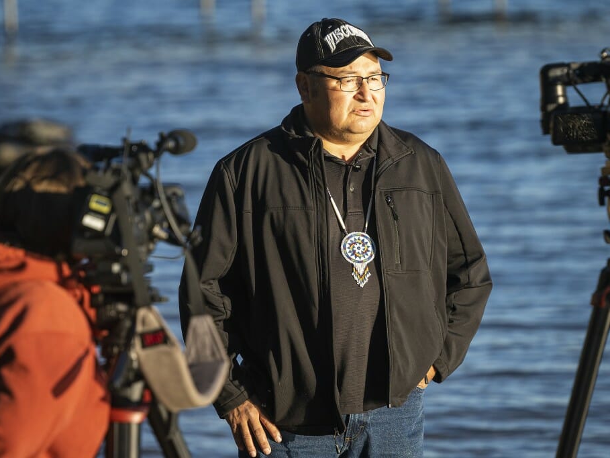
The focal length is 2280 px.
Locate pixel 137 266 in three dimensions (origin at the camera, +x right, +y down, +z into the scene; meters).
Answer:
(-0.34, 0.07, 4.57)

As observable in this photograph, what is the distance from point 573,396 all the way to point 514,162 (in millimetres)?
18121

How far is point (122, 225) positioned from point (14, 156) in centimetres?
2379

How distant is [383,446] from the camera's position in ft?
19.7

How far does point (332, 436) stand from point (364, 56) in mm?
1017

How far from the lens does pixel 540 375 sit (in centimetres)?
1235

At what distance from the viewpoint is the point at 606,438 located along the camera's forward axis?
34.6 ft

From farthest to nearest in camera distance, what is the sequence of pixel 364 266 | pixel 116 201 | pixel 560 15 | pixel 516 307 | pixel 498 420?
1. pixel 560 15
2. pixel 516 307
3. pixel 498 420
4. pixel 364 266
5. pixel 116 201

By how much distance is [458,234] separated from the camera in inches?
252

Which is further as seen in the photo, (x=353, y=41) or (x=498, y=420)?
(x=498, y=420)

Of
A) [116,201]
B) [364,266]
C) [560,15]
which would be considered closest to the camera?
[116,201]

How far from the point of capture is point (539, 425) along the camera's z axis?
1103 cm

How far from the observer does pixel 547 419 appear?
11.2 metres

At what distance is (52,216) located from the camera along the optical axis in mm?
4604

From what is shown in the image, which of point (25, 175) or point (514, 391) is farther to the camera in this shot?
point (514, 391)

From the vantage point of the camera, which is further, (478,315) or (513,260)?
(513,260)

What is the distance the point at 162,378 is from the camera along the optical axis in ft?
14.9

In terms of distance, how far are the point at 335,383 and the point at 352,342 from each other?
131mm

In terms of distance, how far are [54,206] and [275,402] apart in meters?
1.46

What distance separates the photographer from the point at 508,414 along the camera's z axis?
1135 cm

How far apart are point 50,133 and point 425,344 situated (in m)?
23.9

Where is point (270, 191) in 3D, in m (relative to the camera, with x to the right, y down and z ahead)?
(-0.09, -0.10, 6.03)

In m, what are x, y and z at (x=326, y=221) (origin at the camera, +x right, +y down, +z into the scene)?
(0.06, -0.02, 5.95)
